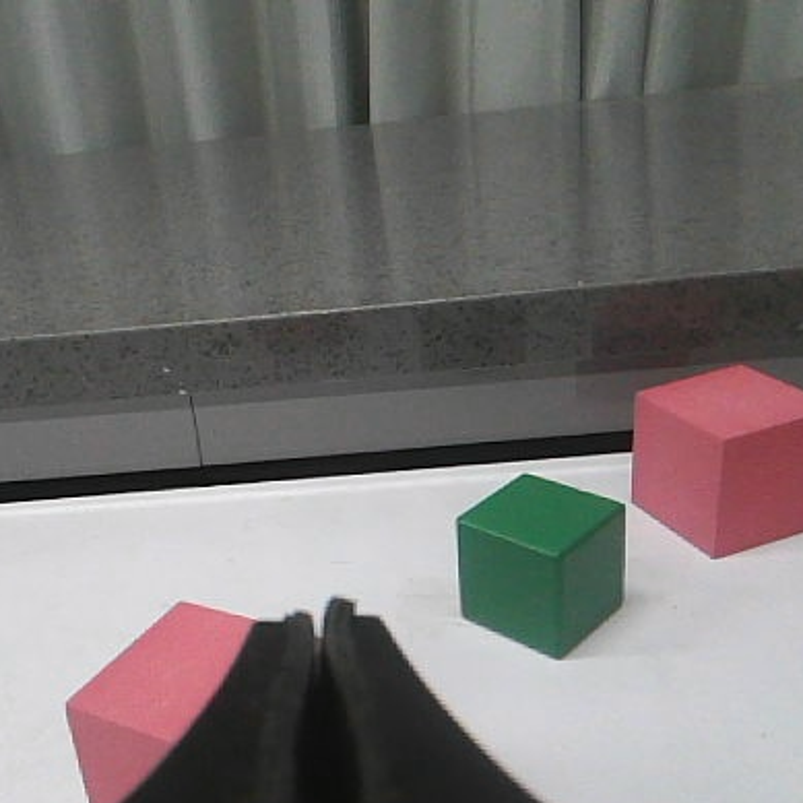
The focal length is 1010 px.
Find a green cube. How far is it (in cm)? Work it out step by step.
Location: (541, 545)
Endpoints: (541, 479), (541, 651)
Apparent size = 651 - 479 = 172 px
Real size: about 7.1 cm
Depth = focal length * real size / apparent size = 1010 * 7.1 / 172 = 41.7 cm
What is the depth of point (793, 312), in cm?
50.9
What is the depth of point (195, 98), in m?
1.082
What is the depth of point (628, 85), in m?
1.058
